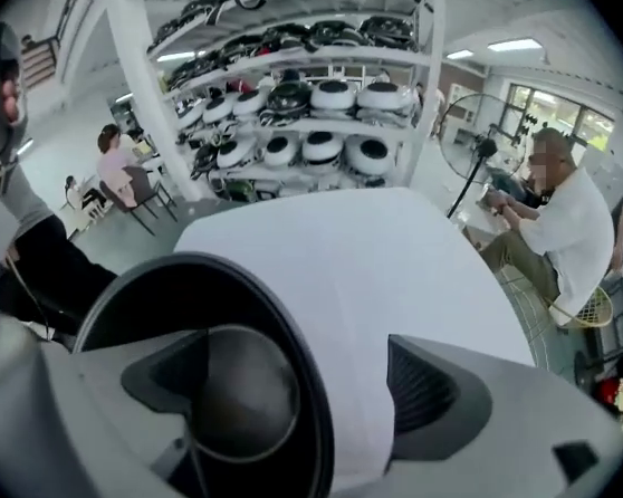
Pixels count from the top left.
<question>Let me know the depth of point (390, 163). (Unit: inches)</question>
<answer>About 39.8 inches</answer>
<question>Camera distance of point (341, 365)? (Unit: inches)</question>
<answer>About 7.7 inches</answer>
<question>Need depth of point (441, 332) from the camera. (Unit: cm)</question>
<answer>About 20.8 centimetres</answer>
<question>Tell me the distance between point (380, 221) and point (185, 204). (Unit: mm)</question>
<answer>About 2209 millimetres</answer>
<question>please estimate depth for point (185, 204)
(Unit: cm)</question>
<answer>About 171.4 centimetres</answer>
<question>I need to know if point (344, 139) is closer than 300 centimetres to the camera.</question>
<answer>Yes</answer>
